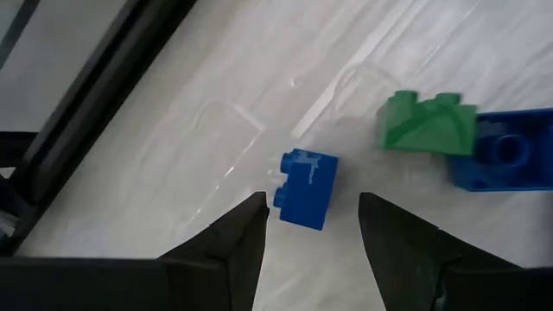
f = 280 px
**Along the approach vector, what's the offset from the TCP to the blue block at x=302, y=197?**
11mm.

